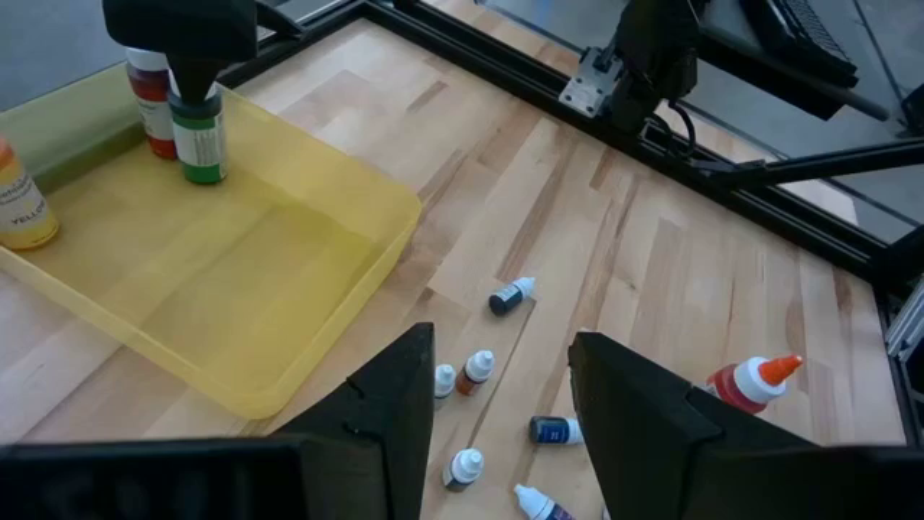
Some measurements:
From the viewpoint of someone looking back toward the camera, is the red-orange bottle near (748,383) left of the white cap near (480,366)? Yes.
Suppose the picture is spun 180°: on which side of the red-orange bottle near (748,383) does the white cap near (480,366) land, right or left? Right.
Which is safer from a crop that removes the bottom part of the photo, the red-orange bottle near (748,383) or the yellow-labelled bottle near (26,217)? The yellow-labelled bottle.
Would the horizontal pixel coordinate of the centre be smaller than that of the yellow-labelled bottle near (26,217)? No.
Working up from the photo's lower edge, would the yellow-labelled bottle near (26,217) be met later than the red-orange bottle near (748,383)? Yes.
